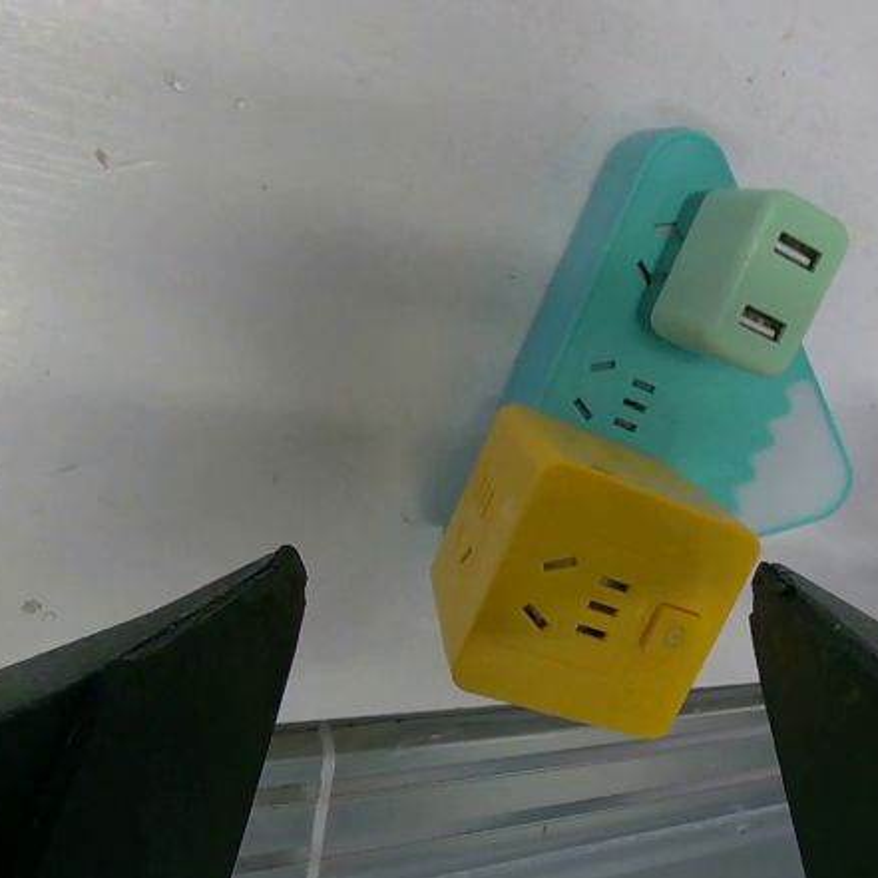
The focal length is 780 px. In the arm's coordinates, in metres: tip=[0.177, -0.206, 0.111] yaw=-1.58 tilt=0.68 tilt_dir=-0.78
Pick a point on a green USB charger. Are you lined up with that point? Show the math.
Green USB charger: pixel (743, 279)
Spot straight below the gripper: (371, 418)
Error right in the image ≈ 0.068 m
Error up in the image ≈ 0.048 m
Image right, in the arm's axes = (cos(yaw), sin(yaw)) = (cos(-1.58), sin(-1.58)) = (-0.009, -1.000)
Image up, in the arm's axes = (-sin(yaw), cos(yaw)) = (1.000, -0.009)
Move = error right * image right + error up * image up = 0.068 * (-0.009, -1.000) + 0.048 * (1.000, -0.009) = (0.047, -0.068) m
Target = tip + move = (0.177, -0.206) + (0.047, -0.068) = (0.224, -0.274) m
Length of the move = sqrt(0.047^2 + (-0.068)^2) = 0.083 m
Lined up (within 0.02 m)? 0.083 >= 0.02, so no
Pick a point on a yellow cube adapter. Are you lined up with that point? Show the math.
Yellow cube adapter: pixel (590, 578)
Spot straight below the gripper: (371, 418)
Error right in the image ≈ 0.023 m
Error up in the image ≈ -0.015 m
Image right, in the arm's axes = (cos(yaw), sin(yaw)) = (cos(-1.58), sin(-1.58)) = (-0.009, -1.000)
Image up, in the arm's axes = (-sin(yaw), cos(yaw)) = (1.000, -0.009)
Move = error right * image right + error up * image up = 0.023 * (-0.009, -1.000) + (-0.015) * (1.000, -0.009) = (-0.015, -0.023) m
Target = tip + move = (0.177, -0.206) + (-0.015, -0.023) = (0.162, -0.229) m
Length of the move = sqrt((-0.015)^2 + (-0.023)^2) = 0.027 m
Lined up (within 0.02 m)? 0.027 >= 0.02, so no
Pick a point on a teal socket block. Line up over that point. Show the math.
Teal socket block: pixel (610, 261)
Spot straight below the gripper: (371, 418)
Error right in the image ≈ 0.061 m
Error up in the image ≈ 0.046 m
Image right, in the arm's axes = (cos(yaw), sin(yaw)) = (cos(-1.58), sin(-1.58)) = (-0.009, -1.000)
Image up, in the arm's axes = (-sin(yaw), cos(yaw)) = (1.000, -0.009)
Move = error right * image right + error up * image up = 0.061 * (-0.009, -1.000) + 0.046 * (1.000, -0.009) = (0.045, -0.061) m
Target = tip + move = (0.177, -0.206) + (0.045, -0.061) = (0.222, -0.267) m
Length of the move = sqrt(0.045^2 + (-0.061)^2) = 0.076 m
Lined up already (within 0.02 m)? 0.076 >= 0.02, so no
